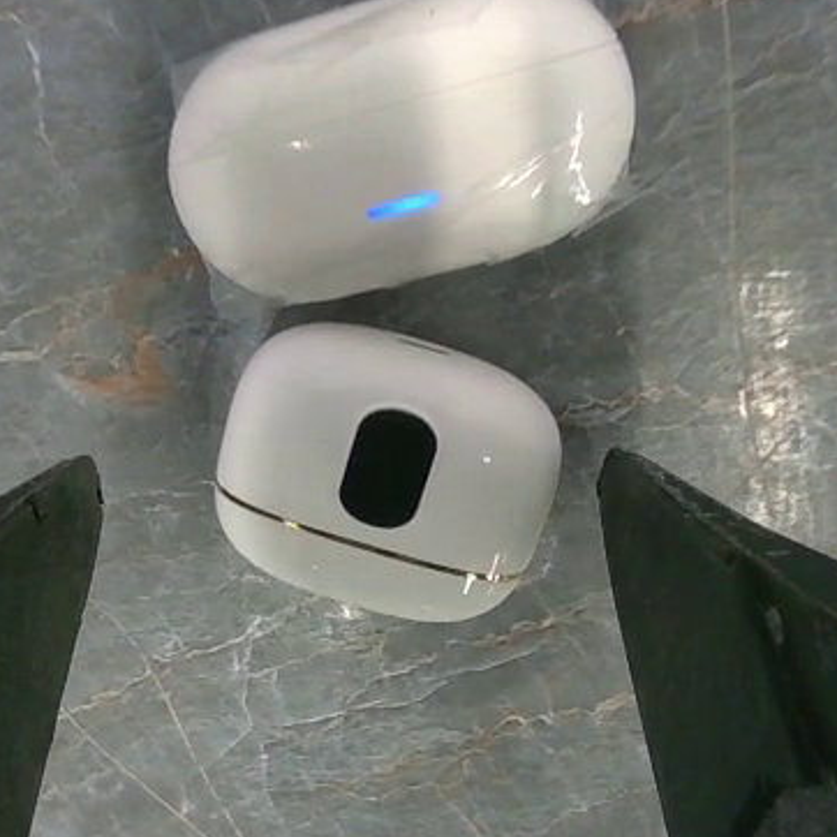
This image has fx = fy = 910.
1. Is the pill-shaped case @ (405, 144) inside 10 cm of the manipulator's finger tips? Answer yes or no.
Yes
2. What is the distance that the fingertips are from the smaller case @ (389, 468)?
1.5 cm
